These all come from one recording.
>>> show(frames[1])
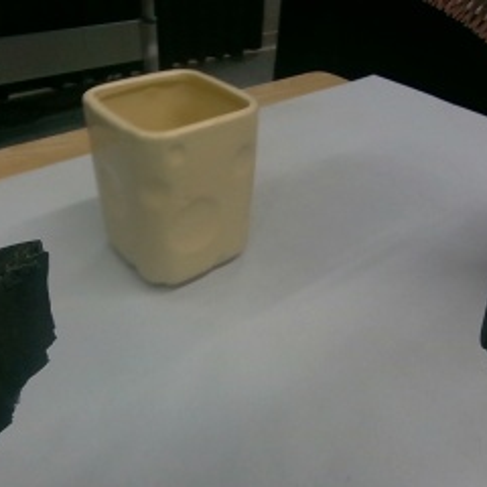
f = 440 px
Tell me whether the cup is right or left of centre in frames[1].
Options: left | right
left
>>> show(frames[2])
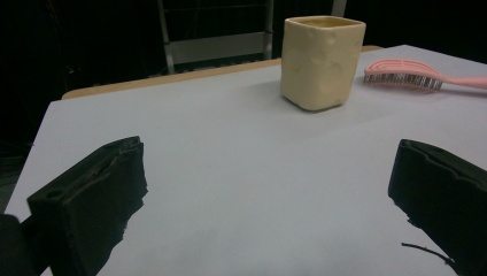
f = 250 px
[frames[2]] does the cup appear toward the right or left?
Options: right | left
right
